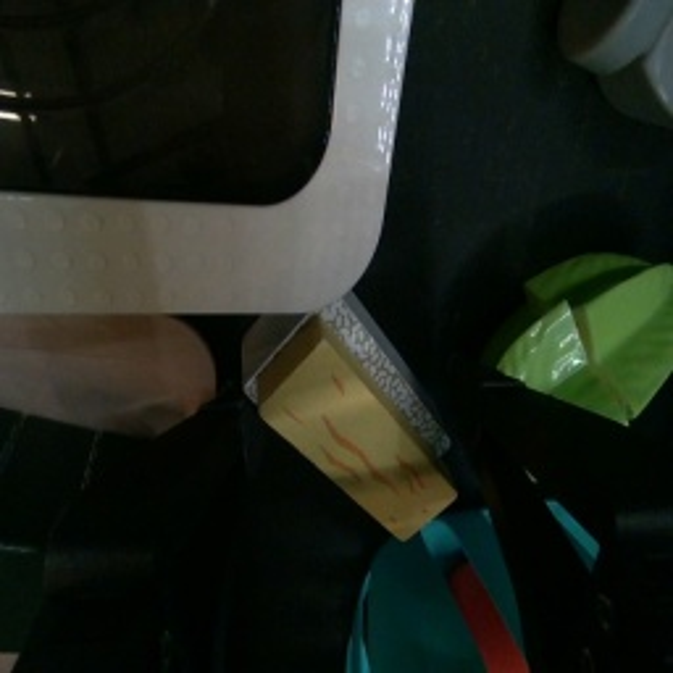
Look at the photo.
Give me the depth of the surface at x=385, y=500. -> 136 millimeters
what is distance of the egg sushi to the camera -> 121 millimeters
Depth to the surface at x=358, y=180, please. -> 91 millimeters
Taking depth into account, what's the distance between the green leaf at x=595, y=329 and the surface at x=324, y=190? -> 95 millimeters
